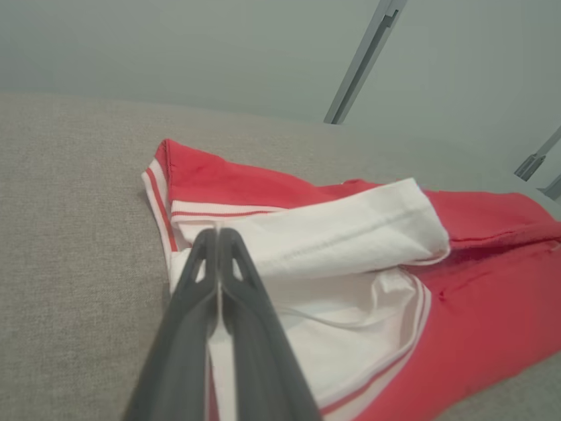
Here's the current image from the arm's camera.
Operator: Which one is farther, camera-wise: pixel (261, 251) or pixel (507, 135)?
Robot: Pixel (507, 135) is further.
Operator: At what distance from the camera does pixel (7, 66) appear?
Robot: The camera is 46.2 cm from pixel (7, 66).
Operator: Straight-line distance, pixel (187, 45) to pixel (507, 135)?
Robot: My estimate is 103.3 cm.
Operator: How far does pixel (11, 36) lie from the point of view of this shot?
Robot: Maybe 44.0 cm.
Operator: how far between pixel (7, 66) and pixel (261, 251)
Robot: The distance is about 59.2 cm.
